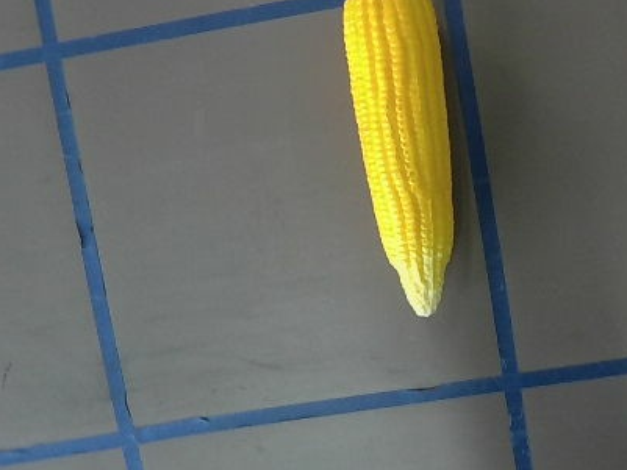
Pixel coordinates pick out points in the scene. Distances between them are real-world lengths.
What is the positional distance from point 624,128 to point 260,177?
0.706 feet

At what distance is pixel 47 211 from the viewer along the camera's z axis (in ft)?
1.508

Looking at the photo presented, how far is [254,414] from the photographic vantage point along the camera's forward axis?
1.477 feet

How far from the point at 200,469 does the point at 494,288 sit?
0.215 m

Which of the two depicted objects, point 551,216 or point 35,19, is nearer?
point 551,216

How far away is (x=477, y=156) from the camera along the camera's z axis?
16.52 inches

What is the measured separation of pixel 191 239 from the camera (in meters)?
0.448

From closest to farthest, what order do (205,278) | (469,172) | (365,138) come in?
(365,138) → (469,172) → (205,278)

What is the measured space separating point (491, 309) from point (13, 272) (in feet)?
0.968

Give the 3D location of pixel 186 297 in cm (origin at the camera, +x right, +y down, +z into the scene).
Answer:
(-7.7, 3.8, 45.1)

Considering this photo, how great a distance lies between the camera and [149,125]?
1.464ft

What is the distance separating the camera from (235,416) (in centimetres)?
45.2

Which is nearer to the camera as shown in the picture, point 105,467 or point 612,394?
point 612,394

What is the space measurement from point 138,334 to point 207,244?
7.2cm

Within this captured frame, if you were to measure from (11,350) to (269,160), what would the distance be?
0.203m

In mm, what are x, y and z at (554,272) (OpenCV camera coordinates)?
(142, 22, 417)

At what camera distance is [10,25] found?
0.454 metres

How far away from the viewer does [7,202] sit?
463 millimetres

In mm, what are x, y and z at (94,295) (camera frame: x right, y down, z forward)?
(-134, 38, 460)

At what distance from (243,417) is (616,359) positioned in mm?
229

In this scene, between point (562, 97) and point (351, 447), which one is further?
point (351, 447)

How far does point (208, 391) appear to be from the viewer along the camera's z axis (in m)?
0.454

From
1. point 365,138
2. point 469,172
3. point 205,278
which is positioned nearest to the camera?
point 365,138
